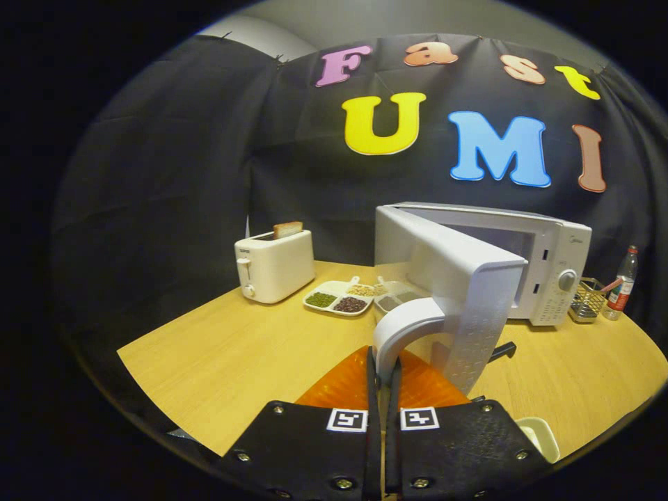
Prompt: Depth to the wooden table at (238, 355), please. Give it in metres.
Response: 0.328

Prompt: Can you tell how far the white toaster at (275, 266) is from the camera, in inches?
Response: 19.6

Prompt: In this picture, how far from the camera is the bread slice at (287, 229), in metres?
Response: 0.553

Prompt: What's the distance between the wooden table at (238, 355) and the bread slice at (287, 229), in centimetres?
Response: 34.7

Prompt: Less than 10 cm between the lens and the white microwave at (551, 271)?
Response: No.

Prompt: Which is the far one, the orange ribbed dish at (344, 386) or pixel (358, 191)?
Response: pixel (358, 191)

